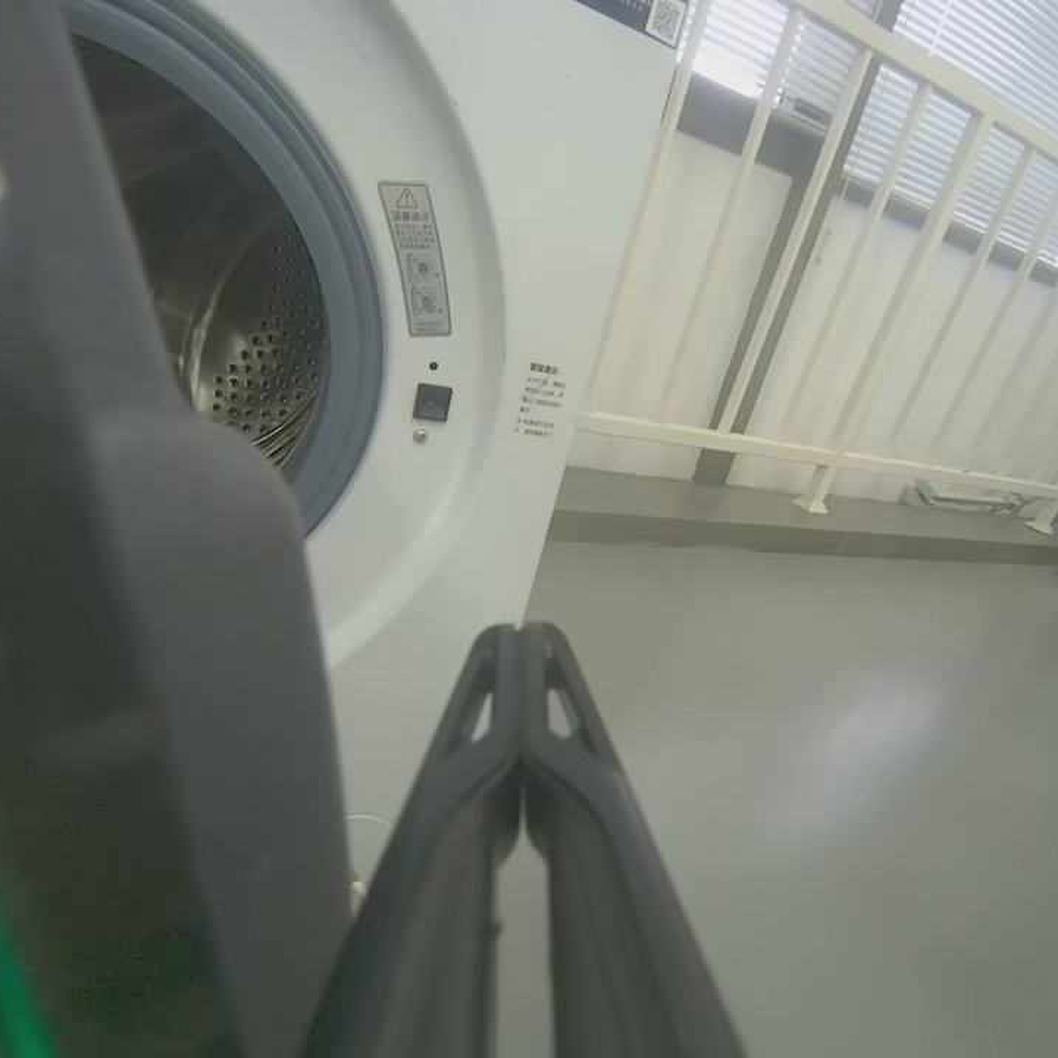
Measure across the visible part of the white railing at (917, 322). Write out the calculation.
Physical span ~ 74.5 cm
Opposite edges: (867, 471), (995, 97)
Span in pixels = sqrt((995 - 867)**2 + (471 - 97)**2) = 395 px
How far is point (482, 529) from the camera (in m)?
0.461
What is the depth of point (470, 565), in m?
0.470
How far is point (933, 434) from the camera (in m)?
1.646
